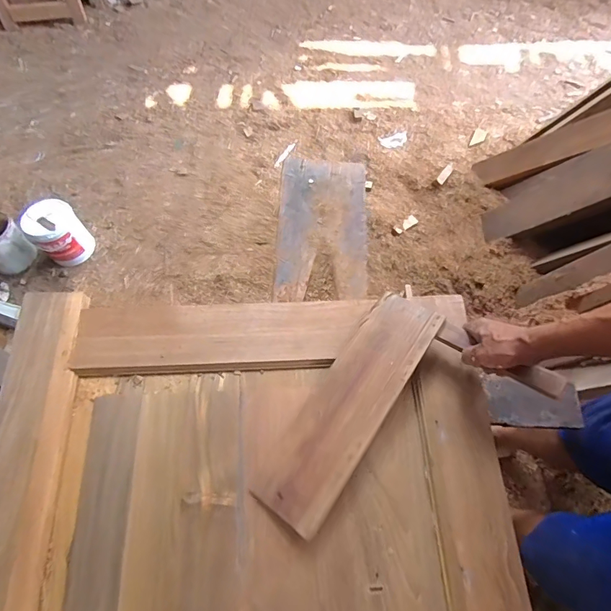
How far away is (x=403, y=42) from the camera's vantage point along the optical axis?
7.181 feet

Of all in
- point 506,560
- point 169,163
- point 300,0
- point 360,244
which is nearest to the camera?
point 506,560

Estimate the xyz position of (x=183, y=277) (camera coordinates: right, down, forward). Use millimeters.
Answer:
(-481, -112, 1618)

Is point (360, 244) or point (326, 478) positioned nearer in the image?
point (326, 478)

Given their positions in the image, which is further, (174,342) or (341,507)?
(174,342)

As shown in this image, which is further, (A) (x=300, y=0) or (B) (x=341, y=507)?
(A) (x=300, y=0)

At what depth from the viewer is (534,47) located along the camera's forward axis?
2210 millimetres

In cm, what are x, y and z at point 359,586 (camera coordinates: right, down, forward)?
(7.5, 39.3, 57.4)

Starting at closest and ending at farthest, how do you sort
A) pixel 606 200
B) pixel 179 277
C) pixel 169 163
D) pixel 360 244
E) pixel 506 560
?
pixel 506 560
pixel 360 244
pixel 606 200
pixel 179 277
pixel 169 163

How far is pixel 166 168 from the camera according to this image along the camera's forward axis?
184.5cm

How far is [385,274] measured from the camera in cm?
156.7

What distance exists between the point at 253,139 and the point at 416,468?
1.690 metres

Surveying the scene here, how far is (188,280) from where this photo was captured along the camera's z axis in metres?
1.614

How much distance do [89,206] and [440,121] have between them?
163.7 centimetres

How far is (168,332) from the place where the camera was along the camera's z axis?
716 millimetres

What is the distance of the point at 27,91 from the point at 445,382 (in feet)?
8.069

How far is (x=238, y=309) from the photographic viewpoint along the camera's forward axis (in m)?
0.736

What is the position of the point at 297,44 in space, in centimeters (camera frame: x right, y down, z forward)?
(-4.4, -138.6, 217.9)

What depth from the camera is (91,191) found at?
1.796 metres

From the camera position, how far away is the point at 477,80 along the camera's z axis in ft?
6.907

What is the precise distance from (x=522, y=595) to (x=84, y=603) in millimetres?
613

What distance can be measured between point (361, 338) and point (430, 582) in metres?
0.363

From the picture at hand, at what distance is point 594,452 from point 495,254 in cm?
85.1
